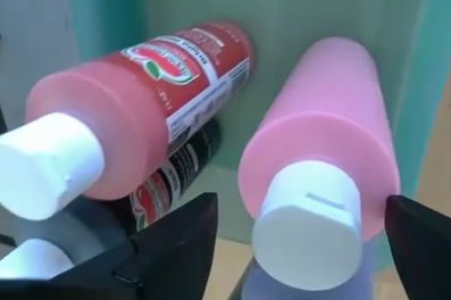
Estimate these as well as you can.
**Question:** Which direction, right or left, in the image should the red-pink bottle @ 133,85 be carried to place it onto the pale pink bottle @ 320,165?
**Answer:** Right.

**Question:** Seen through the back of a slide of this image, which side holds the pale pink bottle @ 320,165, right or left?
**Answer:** Left.

